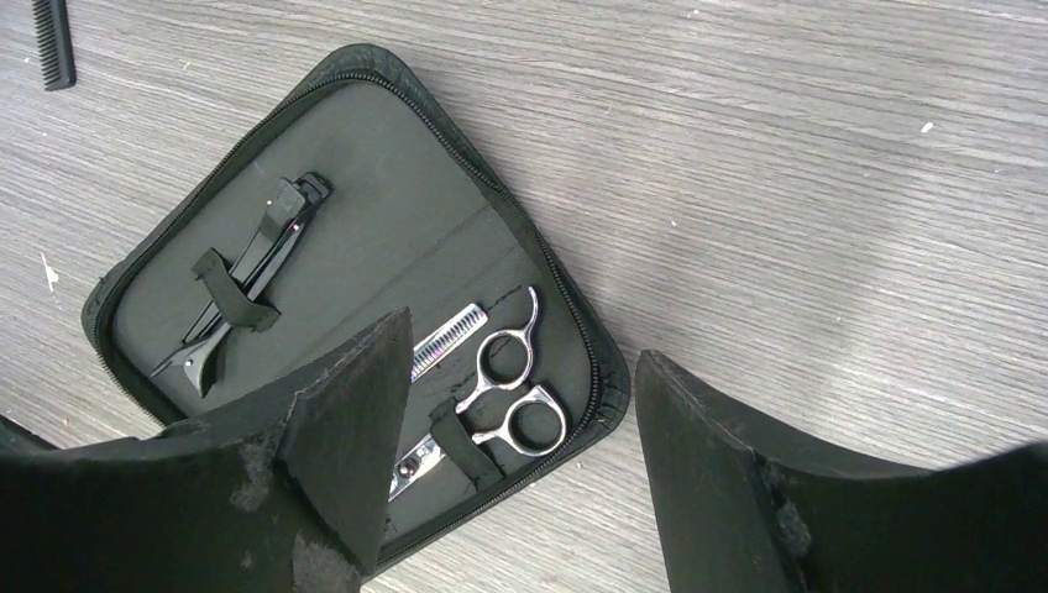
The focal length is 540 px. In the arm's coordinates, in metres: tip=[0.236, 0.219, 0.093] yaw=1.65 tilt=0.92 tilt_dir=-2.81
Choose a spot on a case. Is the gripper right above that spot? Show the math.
Case: at (424, 241)
Spot straight below the gripper: (574, 339)
Offset right in the image ≈ -0.068 m
Offset up in the image ≈ 0.041 m
Image right, in the arm's axes = (cos(yaw), sin(yaw)) = (cos(1.65), sin(1.65)) = (-0.079, 0.997)
Image up, in the arm's axes = (-sin(yaw), cos(yaw)) = (-0.997, -0.079)
Move = offset right * image right + offset up * image up = -0.068 * (-0.079, 0.997) + 0.041 * (-0.997, -0.079) = (-0.036, -0.071) m
Goal = tip + move = (0.236, 0.219) + (-0.036, -0.071) = (0.200, 0.148) m
Length of the move = sqrt((-0.036)^2 + (-0.071)^2) = 0.080 m
Lined up (within 0.02 m)? 0.080 >= 0.02, so no
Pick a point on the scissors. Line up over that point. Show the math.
Scissors: at (424, 456)
Spot straight below the gripper: (574, 339)
Offset right in the image ≈ -0.072 m
Offset up in the image ≈ -0.058 m
Image right, in the arm's axes = (cos(yaw), sin(yaw)) = (cos(1.65), sin(1.65)) = (-0.079, 0.997)
Image up, in the arm's axes = (-sin(yaw), cos(yaw)) = (-0.997, -0.079)
Move = offset right * image right + offset up * image up = -0.072 * (-0.079, 0.997) + (-0.058) * (-0.997, -0.079) = (0.064, -0.067) m
Goal = tip + move = (0.236, 0.219) + (0.064, -0.067) = (0.300, 0.152) m
Length of the move = sqrt(0.064^2 + (-0.067)^2) = 0.093 m
Lined up already (within 0.02 m)? 0.093 >= 0.02, so no
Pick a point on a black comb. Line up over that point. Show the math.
Black comb: at (56, 77)
Spot straight below the gripper: (574, 339)
Offset right in the image ≈ -0.303 m
Offset up in the image ≈ 0.140 m
Image right, in the arm's axes = (cos(yaw), sin(yaw)) = (cos(1.65), sin(1.65)) = (-0.079, 0.997)
Image up, in the arm's axes = (-sin(yaw), cos(yaw)) = (-0.997, -0.079)
Move = offset right * image right + offset up * image up = -0.303 * (-0.079, 0.997) + 0.140 * (-0.997, -0.079) = (-0.116, -0.313) m
Goal = tip + move = (0.236, 0.219) + (-0.116, -0.313) = (0.120, -0.094) m
Length of the move = sqrt((-0.116)^2 + (-0.313)^2) = 0.334 m
Lined up already (within 0.02 m)? 0.334 >= 0.02, so no
